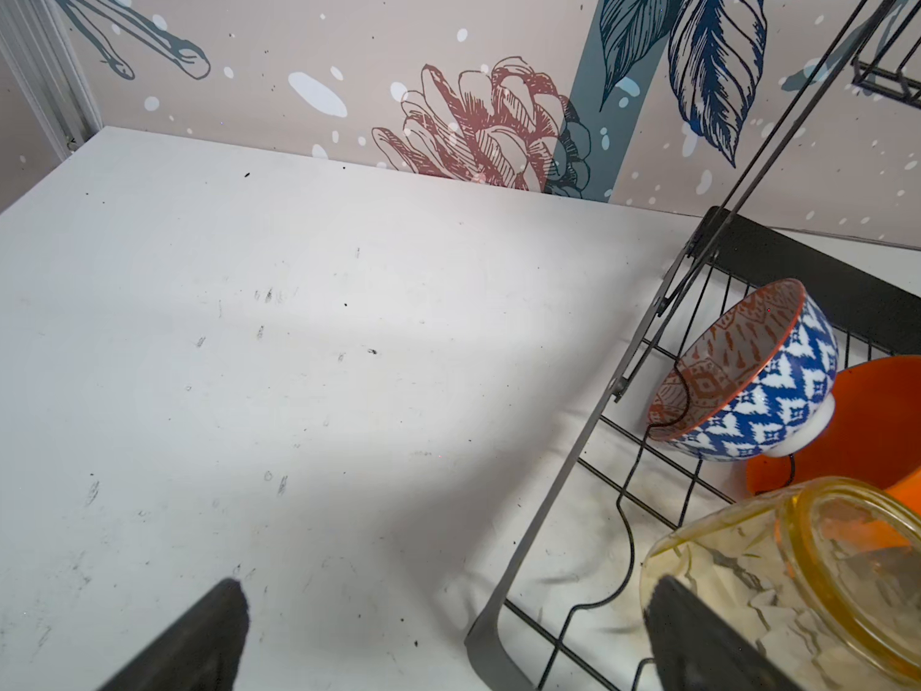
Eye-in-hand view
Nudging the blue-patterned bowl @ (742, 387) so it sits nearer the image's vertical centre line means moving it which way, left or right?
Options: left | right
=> left
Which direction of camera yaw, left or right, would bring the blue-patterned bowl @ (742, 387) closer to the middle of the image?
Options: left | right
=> right
